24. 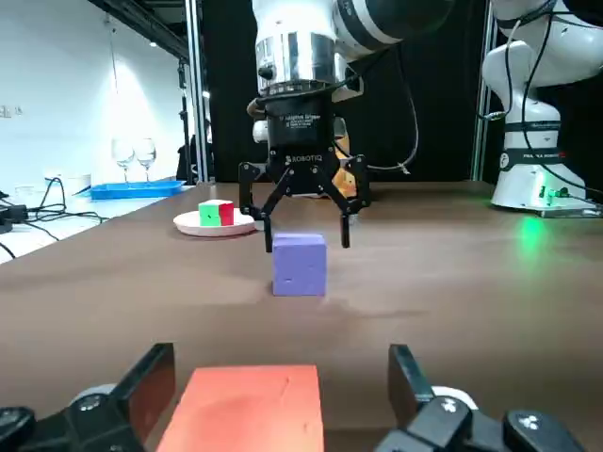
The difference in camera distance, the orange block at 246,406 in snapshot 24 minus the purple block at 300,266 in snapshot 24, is -0.25 m.
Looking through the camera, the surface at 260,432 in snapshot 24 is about 0.14 m away.
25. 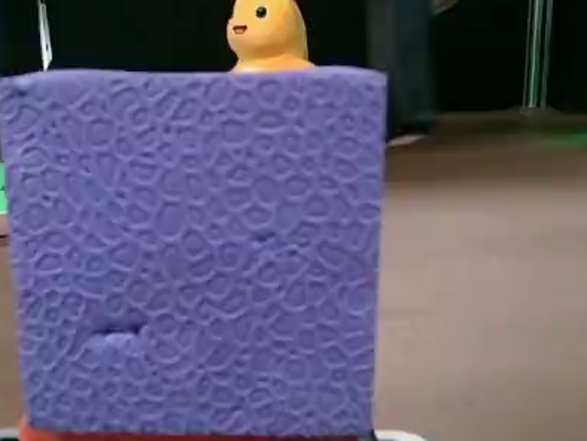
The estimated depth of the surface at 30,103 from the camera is 0.08 m.
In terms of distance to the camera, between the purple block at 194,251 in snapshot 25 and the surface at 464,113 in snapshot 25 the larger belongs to the surface at 464,113 in snapshot 25.
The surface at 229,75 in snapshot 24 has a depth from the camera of 1.47 m.
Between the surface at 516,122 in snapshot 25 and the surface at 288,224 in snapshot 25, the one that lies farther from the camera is the surface at 516,122 in snapshot 25.
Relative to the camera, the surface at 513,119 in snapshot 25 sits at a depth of 1.15 m.
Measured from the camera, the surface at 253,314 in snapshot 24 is 0.38 m away.
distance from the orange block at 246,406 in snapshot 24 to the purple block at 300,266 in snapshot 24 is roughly 0.26 m
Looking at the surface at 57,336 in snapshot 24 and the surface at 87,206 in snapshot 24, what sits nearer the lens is the surface at 57,336 in snapshot 24.
